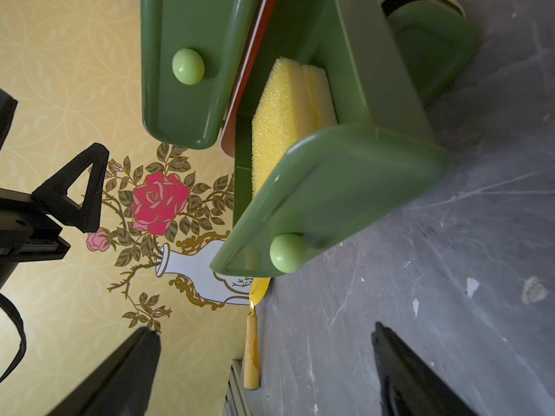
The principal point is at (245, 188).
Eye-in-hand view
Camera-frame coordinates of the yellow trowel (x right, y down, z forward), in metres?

[0.003, 0.157, 0.450]

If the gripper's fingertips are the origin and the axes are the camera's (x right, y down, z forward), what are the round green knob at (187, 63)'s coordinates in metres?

[-0.052, -0.138, 0.101]

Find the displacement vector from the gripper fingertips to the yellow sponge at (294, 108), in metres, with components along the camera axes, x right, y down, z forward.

[0.026, -0.104, 0.091]

